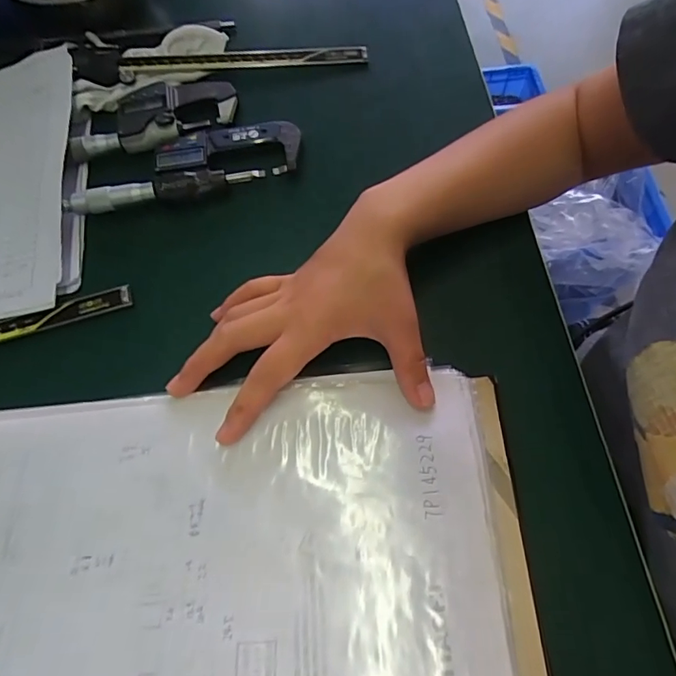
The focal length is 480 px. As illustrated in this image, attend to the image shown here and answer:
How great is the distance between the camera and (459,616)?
25.4cm

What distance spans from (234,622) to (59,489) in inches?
4.68

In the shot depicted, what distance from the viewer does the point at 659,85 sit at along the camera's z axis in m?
0.208

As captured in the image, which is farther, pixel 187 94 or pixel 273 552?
pixel 187 94

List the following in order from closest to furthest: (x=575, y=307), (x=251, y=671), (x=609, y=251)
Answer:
(x=251, y=671), (x=609, y=251), (x=575, y=307)

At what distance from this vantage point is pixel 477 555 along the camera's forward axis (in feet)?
0.856

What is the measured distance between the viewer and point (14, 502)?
0.289m

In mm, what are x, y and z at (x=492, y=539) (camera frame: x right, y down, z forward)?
(84, 105, 264)

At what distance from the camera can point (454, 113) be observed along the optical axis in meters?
0.382

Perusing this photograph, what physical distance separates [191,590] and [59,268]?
22.5 centimetres

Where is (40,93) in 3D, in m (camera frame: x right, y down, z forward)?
(-0.231, -0.194, 0.381)

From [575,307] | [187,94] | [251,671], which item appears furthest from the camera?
[575,307]

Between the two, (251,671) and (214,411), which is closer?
(251,671)

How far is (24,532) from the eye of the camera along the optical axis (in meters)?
0.285

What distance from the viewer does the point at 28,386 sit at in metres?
0.354

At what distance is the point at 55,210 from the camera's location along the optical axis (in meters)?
0.355

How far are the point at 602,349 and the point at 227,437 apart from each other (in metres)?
0.245

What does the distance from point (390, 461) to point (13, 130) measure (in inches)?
14.76

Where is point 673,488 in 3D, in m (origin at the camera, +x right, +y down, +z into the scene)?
(0.152, 0.067, 0.211)

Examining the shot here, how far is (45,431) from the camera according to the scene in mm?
303

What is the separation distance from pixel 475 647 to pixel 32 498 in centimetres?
24.4

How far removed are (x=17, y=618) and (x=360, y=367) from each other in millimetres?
211

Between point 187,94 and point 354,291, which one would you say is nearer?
point 354,291
